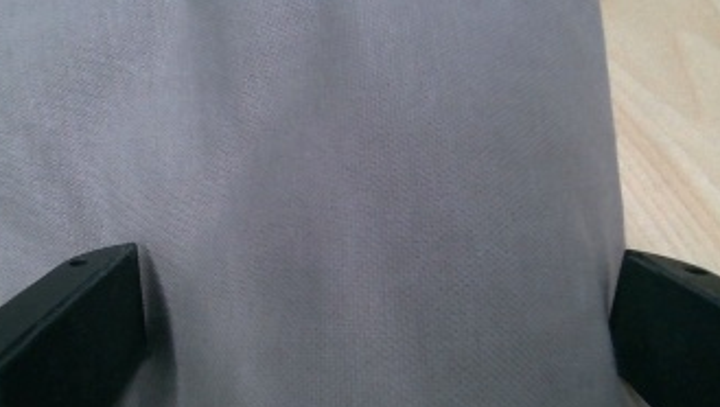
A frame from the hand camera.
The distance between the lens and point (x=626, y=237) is 11.3 centimetres.
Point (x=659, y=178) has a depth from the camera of 12.0 centimetres.
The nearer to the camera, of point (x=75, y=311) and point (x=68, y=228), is point (x=75, y=311).
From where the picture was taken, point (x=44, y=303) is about 6.0 centimetres away.
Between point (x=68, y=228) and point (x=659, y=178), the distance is 13.1 centimetres.
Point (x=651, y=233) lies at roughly 11.4 centimetres from the camera.
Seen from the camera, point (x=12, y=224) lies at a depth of 8.6 centimetres.
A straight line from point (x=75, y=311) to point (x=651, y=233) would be 11.8 centimetres long.
